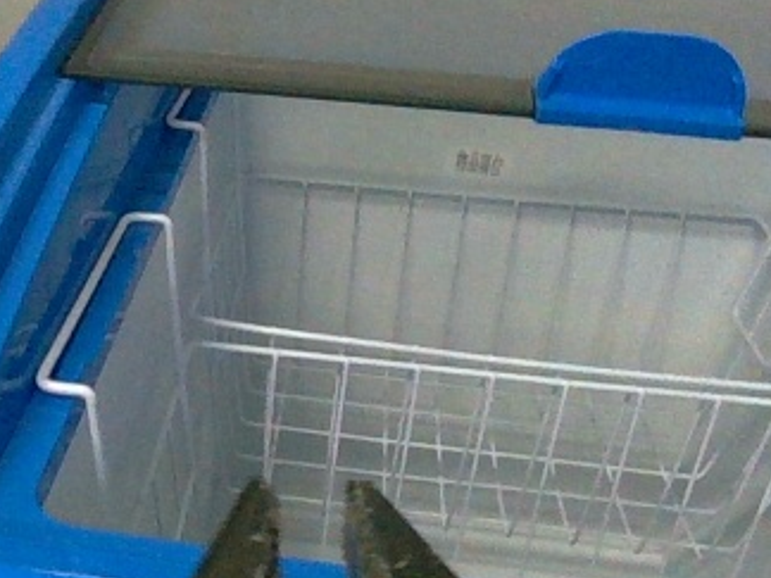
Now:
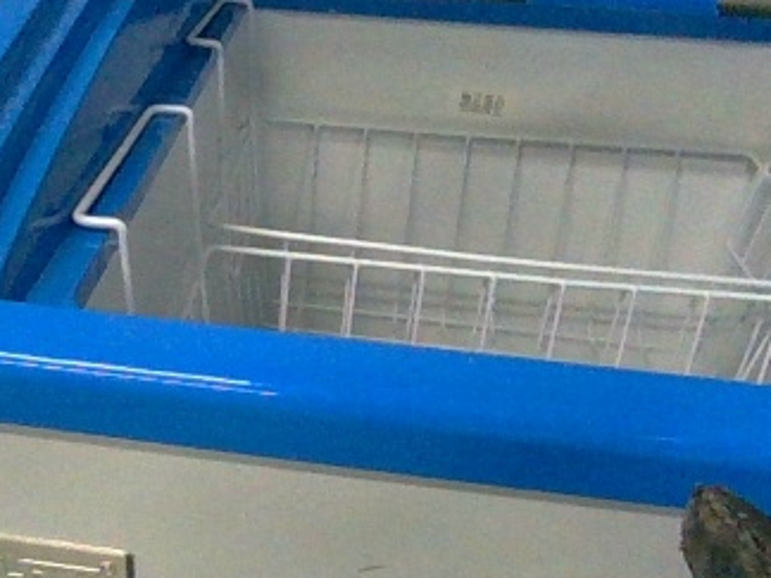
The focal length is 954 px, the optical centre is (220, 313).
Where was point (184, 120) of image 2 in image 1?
[161, 228]
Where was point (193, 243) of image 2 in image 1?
[173, 349]
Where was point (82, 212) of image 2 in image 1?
[47, 374]
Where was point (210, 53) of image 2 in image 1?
[191, 137]
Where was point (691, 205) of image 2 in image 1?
[695, 269]
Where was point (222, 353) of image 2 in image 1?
out of view
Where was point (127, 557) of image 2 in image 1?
out of view
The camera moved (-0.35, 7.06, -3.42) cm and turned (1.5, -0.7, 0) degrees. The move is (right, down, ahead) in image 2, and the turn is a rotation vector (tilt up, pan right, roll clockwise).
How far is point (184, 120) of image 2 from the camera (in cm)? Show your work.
In image 1: (161, 228)
Lens distortion: small
Without the rotation = (161, 228) rotated by (-1.5, 0.7, 0) degrees = (173, 253)
Disparity in y = 253 - 120 = 133 px
Pixels from centre = 253 - 313 = -60 px
Depth = (focal length × move down - pixels from centre × move ahead) / disparity = (954 × 7.06 - (-60) × (-3.42)) / 133 = (6735.24 - 205.2) / 133 = 6530.04 / 133 = 49.1 cm
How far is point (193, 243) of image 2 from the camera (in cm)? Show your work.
In image 1: (173, 349)
Lens distortion: small
Without the rotation = (173, 349) rotated by (-1.5, 0.7, 0) degrees = (185, 374)
Disparity in y = 374 - 243 = 131 px
Pixels from centre = 374 - 313 = 61 px
Depth = (focal length × move down - pixels from centre × move ahead) / disparity = (954 × 7.06 - 61 × (-3.42)) / 131 = (6735.24 - (-208.62)) / 131 = 6943.86 / 131 = 53.0 cm
